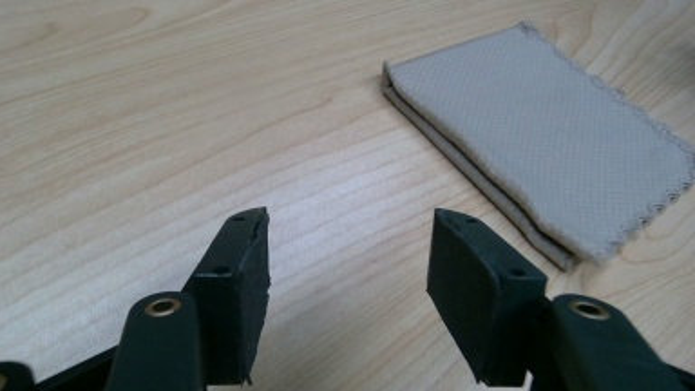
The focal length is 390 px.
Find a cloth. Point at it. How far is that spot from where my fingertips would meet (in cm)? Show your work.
Where the fingertips would meet: at (347, 240), depth ≈ 11.2 cm
Cloth: at (581, 167), depth ≈ 18.0 cm
Ahead = object depth − fingertip depth = 18.0 − 11.2 = 6.8 cm
Right of the fingertips ≈ 11.5 cm
Down from the fingertips ≈ -2.9 cm
Distance = √(ahead² + right² + down²) = √(6.8² + 11.5² + (-2.9)²) = 13.7 cm
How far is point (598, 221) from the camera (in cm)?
16.2
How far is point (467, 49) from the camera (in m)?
0.21
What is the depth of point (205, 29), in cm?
19.5
